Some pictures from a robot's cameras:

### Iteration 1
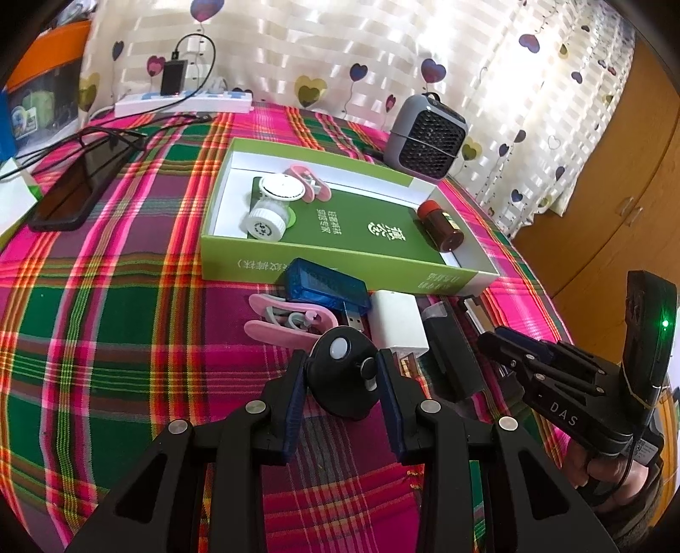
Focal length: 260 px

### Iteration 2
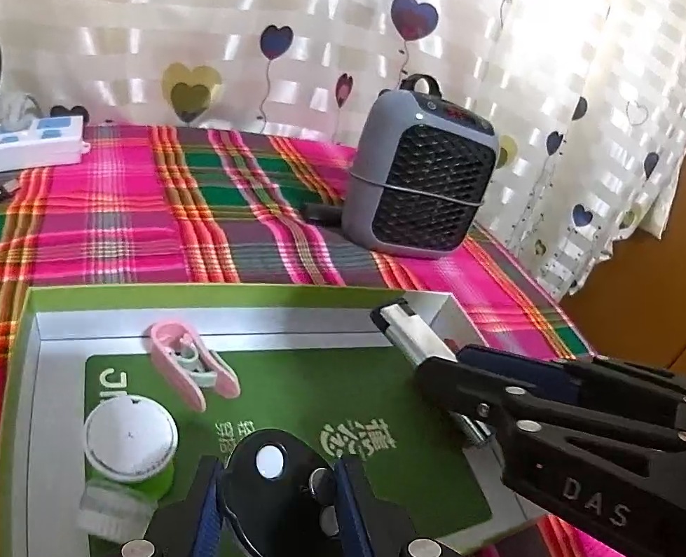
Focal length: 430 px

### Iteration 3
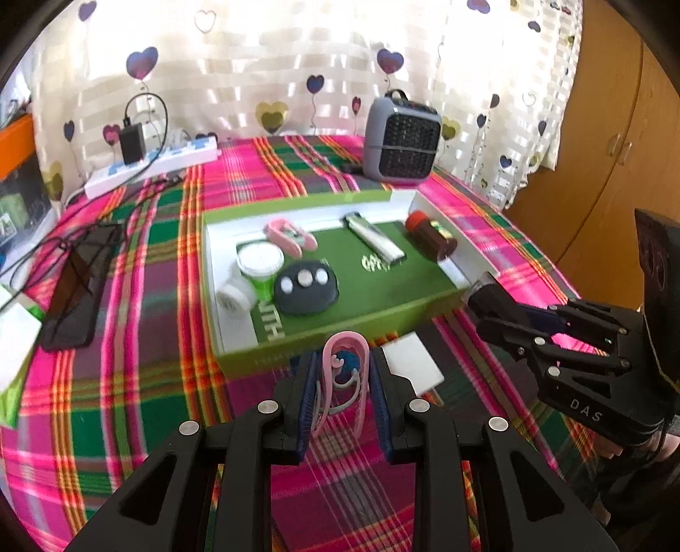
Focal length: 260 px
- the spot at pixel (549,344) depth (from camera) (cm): 11
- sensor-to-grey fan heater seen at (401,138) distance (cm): 31
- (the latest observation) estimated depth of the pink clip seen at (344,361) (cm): 13
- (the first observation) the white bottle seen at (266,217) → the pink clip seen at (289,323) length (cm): 7
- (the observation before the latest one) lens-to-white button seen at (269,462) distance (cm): 10
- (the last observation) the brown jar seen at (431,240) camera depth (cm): 25
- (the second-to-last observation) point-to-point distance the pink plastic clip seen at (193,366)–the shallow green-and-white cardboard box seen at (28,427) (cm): 8
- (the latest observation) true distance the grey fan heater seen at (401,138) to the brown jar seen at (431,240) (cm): 17
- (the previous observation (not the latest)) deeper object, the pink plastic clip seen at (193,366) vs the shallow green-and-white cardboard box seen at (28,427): pink plastic clip
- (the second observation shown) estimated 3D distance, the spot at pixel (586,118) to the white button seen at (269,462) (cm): 90
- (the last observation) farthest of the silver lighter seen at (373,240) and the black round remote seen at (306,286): silver lighter
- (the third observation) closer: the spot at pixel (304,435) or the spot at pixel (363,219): spot at pixel (304,435)
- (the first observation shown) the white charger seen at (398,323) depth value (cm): 15
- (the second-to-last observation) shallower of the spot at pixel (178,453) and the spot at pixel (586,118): spot at pixel (178,453)
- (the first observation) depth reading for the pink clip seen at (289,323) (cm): 13
